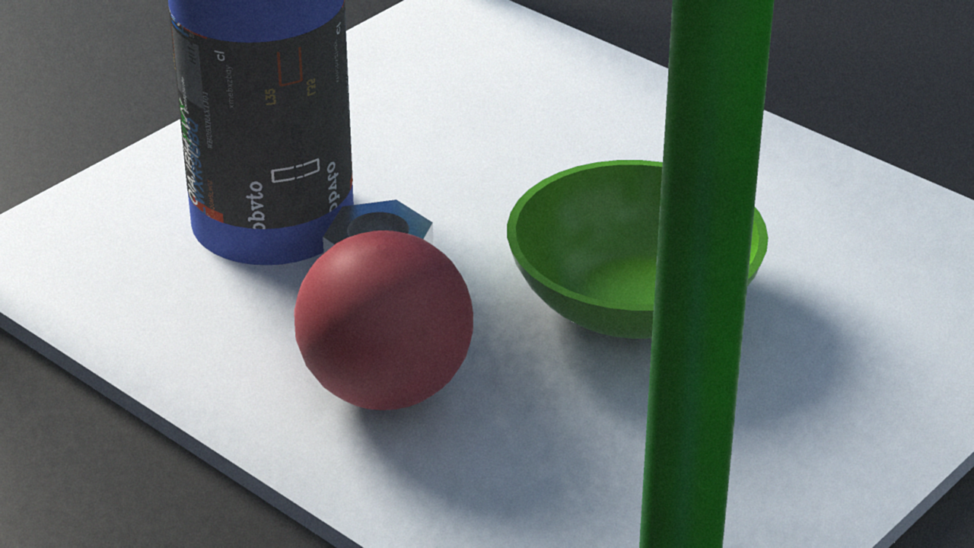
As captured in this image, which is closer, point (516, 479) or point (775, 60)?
point (516, 479)

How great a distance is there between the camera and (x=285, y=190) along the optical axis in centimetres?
68.5

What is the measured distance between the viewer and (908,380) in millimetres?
653

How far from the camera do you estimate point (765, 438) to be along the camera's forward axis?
63.1 cm

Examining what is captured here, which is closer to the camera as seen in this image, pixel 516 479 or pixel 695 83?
pixel 695 83

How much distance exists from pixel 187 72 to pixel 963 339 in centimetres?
26.4

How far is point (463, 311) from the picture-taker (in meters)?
0.62

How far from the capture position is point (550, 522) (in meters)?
0.60

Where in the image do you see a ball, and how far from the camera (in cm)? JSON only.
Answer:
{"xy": [383, 320], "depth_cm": 60.6}

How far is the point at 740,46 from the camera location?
0.40 m

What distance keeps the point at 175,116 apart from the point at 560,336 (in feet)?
0.66

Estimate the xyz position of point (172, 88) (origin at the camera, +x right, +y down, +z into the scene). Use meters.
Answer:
(-0.122, -0.072, 0.807)

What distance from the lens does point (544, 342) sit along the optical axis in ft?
2.19

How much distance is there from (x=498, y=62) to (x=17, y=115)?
0.607ft

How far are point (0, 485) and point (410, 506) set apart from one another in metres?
0.12

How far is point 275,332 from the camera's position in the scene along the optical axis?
67.2 cm

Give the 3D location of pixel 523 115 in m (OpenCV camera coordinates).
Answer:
(0.014, -0.059, 0.778)

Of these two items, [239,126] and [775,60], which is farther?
[775,60]
